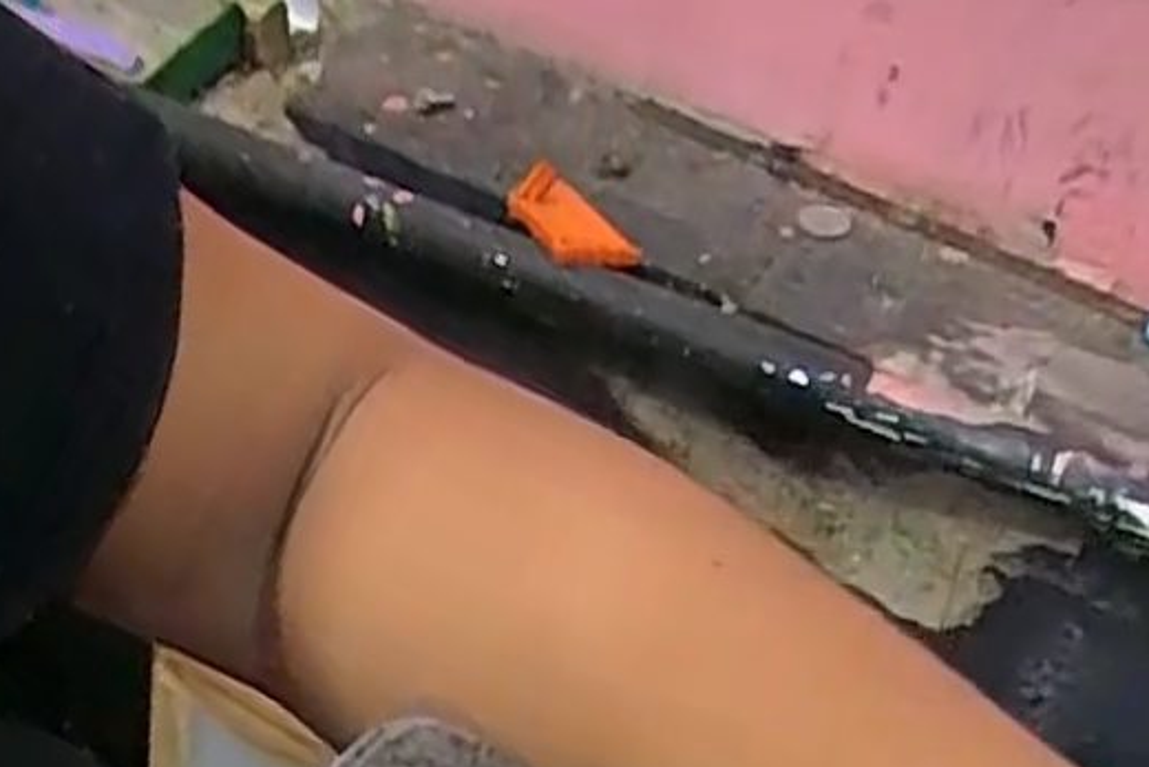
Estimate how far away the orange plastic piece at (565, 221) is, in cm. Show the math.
Opposite edges: (530, 166), (634, 266)
Real size ≈ 6.1 cm
Size in pixels = √((634 − 530)² + (266 − 166)²) = 144 px
Focal length ≈ 1380 px
Distance = focal length × real size ÷ size in pixels = 1380 × 6.1 ÷ 144 = 58.5 cm
